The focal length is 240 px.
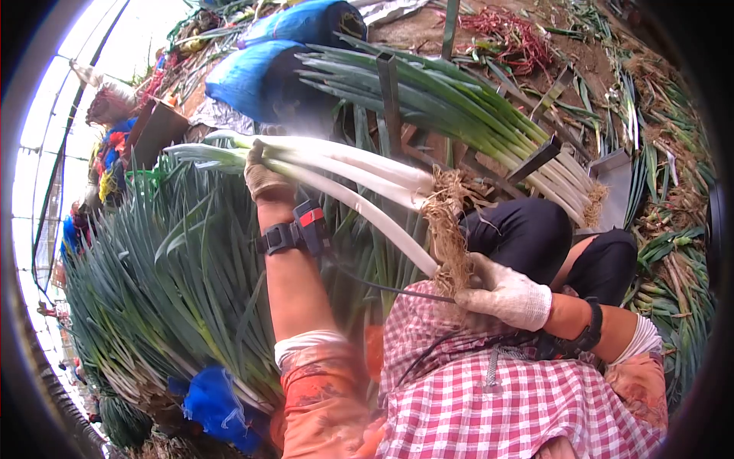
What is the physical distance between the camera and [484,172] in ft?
1.592

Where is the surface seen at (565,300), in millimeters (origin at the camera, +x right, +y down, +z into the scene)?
(220, 68, 186)

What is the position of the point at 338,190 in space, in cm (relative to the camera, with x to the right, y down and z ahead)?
(-3.6, -6.1, 28.9)

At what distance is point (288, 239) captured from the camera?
289 mm

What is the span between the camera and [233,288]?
562mm

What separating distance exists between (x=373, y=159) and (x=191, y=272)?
0.518 metres

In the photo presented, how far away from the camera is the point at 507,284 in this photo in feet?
0.705

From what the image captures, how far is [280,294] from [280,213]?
0.106 m

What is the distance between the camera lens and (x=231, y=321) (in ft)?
1.879

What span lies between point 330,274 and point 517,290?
52.0cm

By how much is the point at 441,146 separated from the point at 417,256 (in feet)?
1.857

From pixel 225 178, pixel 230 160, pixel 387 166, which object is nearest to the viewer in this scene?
pixel 387 166

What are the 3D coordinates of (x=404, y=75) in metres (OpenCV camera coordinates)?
(0.085, -0.374, 0.442)

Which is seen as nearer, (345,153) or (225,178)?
(345,153)

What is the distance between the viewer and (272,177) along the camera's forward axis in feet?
1.008

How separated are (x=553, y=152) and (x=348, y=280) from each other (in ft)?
1.993

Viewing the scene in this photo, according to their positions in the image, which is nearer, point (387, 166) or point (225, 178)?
point (387, 166)

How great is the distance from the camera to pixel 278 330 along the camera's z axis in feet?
0.842

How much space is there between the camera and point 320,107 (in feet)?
2.250

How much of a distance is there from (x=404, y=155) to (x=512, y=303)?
0.572 m

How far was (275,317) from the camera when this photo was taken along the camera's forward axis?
10.28 inches

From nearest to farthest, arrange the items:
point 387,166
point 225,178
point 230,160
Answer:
point 387,166 < point 230,160 < point 225,178
